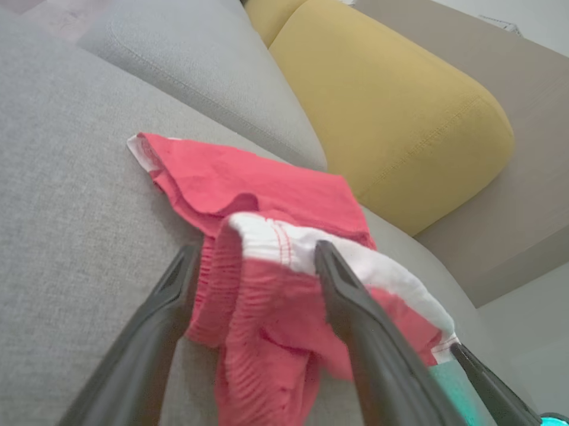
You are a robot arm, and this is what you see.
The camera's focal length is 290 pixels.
What's the distance from my viewpoint to the yellow back cushion at column 398, row 112? Don't use digits.

Seven hundred three millimetres.

What depth does the camera see point column 101, row 333 at? Don't use digits.

One hundred nineteen millimetres.

Need to know how much deeper point column 294, row 174 is than point column 16, row 333. Don't use digits.

One hundred fourteen millimetres.

If I'm looking through this camera, how far away is point column 207, row 72? Don't use digits.

Five hundred twenty-six millimetres.

